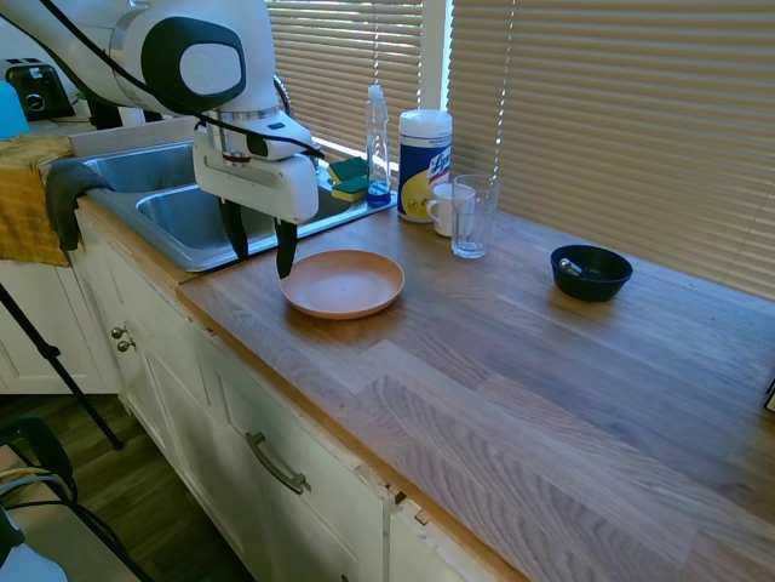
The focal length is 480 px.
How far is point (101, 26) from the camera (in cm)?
44.8
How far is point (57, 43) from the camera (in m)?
0.454
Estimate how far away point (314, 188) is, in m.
0.568
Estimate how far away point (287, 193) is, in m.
0.557
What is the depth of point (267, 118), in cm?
54.5
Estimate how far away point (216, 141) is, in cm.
55.3
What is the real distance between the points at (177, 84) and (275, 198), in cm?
16.9
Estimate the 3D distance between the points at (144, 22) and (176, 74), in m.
0.051
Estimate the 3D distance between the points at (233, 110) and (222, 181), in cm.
11.3
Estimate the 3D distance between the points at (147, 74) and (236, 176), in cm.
18.2
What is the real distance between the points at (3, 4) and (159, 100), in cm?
13.7
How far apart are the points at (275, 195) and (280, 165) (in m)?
0.048
